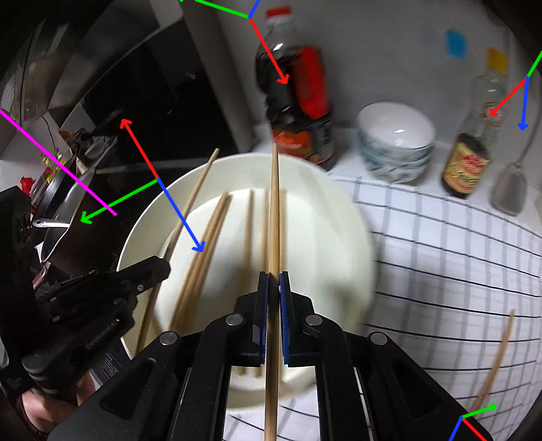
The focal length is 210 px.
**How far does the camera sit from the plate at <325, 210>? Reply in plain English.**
The estimated depth of the plate at <325, 210> from the camera is 9.5 inches.

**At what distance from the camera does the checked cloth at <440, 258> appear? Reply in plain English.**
Seen from the camera, the checked cloth at <440, 258> lies at a depth of 8.2 inches.

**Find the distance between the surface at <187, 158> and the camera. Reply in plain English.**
The surface at <187, 158> is at a depth of 16.7 inches.

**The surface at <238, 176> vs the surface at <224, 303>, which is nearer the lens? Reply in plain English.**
When the surface at <238, 176> and the surface at <224, 303> are compared by distance to the camera, the closer is the surface at <224, 303>.

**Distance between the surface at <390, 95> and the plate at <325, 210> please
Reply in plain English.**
As the crow flies, the surface at <390, 95> to the plate at <325, 210> is 9.1 inches.

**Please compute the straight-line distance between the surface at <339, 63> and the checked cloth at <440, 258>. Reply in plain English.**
A straight line from the surface at <339, 63> to the checked cloth at <440, 258> would be 12.5 inches long.

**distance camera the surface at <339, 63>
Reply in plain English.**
The surface at <339, 63> is at a depth of 9.1 inches.

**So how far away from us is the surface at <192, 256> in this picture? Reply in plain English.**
From where the picture was taken, the surface at <192, 256> is about 10.4 inches away.

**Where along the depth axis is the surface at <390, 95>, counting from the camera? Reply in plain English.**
Relative to the camera, the surface at <390, 95> sits at a depth of 9.5 inches.

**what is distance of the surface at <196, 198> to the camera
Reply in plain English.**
The scene depth at the surface at <196, 198> is 11.8 inches.

